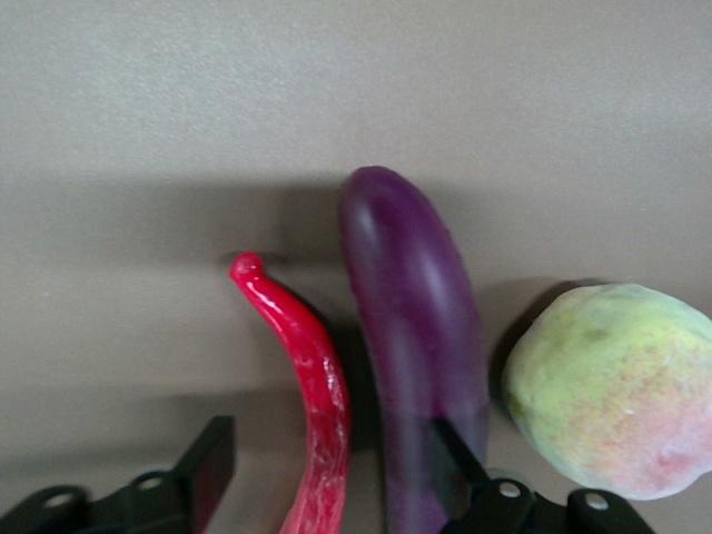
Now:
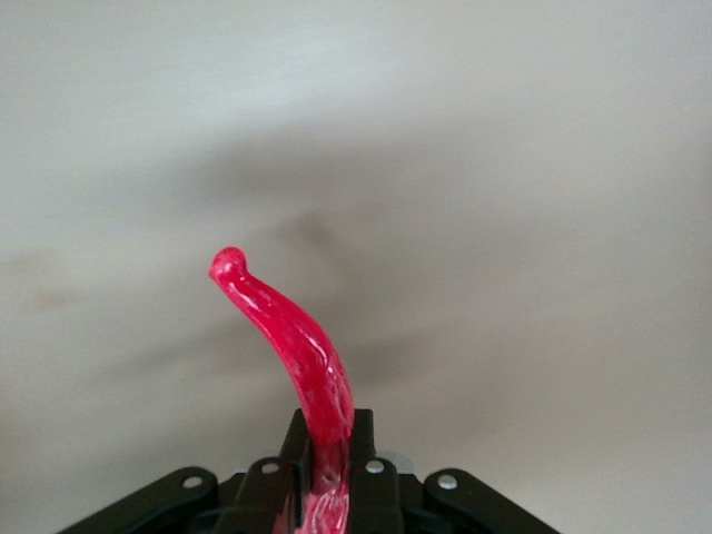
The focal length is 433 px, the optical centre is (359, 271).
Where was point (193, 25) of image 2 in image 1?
out of view
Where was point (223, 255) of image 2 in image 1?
moved
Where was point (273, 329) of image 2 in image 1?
moved
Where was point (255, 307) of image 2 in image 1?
moved
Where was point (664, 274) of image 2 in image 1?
[155, 333]
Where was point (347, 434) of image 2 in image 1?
on the gripper
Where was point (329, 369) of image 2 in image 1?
moved
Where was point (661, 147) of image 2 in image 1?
[155, 128]
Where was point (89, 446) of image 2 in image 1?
out of view
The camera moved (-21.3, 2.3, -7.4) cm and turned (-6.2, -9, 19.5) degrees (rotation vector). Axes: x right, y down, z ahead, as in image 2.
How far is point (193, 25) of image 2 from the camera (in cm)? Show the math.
Same point in image 1: out of view, so can't triangulate
Estimated depth ≈ 17.1 cm
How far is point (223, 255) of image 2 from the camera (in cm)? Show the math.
Same point in image 1: it moved, so can't triangulate
Estimated depth ≈ 13.0 cm
